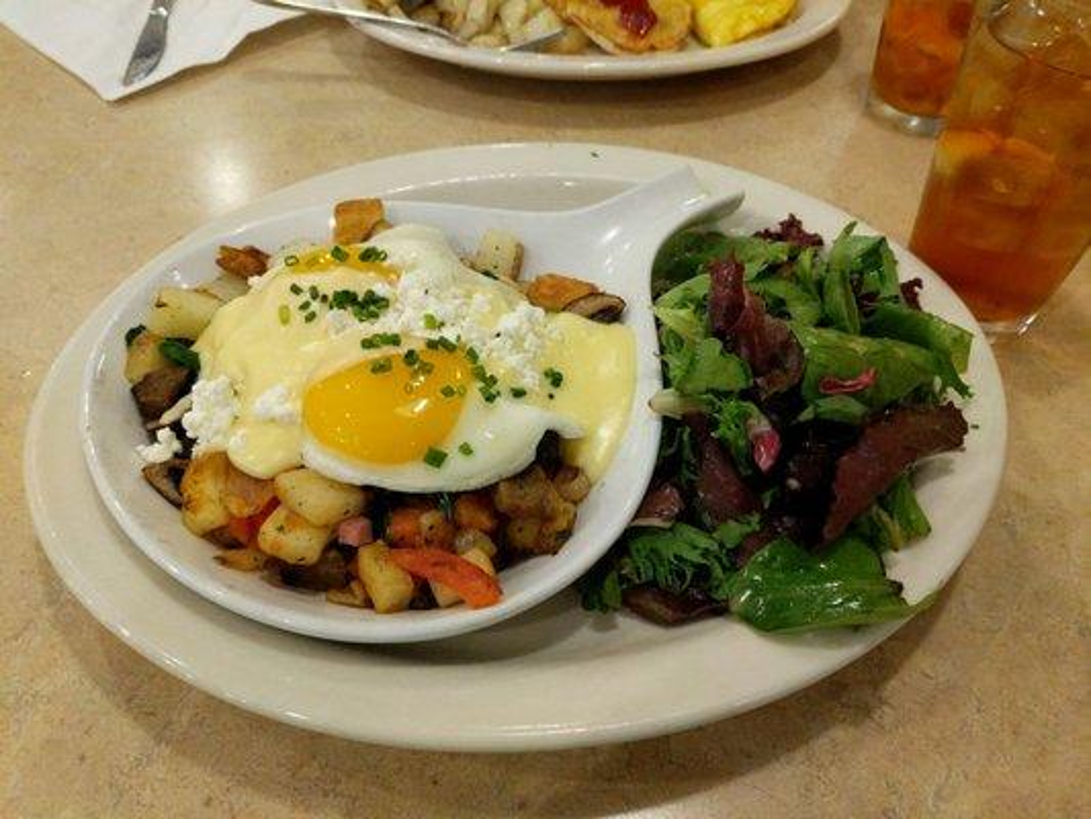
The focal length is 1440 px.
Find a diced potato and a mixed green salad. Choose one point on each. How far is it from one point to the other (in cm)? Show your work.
Diced potato: at (318, 496), depth ~ 43.3 cm
Mixed green salad: at (787, 430), depth ~ 44.8 cm
Difference in the image plane ~ 14.5 cm
Depth difference = 44.8 - 43.3 = 1.5 cm
Total distance = sqrt(difference in the image plane**2 + depth difference**2) = sqrt(14.5**2 + 1.5**2) = 14.6 cm
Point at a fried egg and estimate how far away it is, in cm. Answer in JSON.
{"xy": [406, 373], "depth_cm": 44.5}
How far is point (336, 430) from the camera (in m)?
0.436
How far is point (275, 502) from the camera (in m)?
0.442
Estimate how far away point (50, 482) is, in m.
0.455
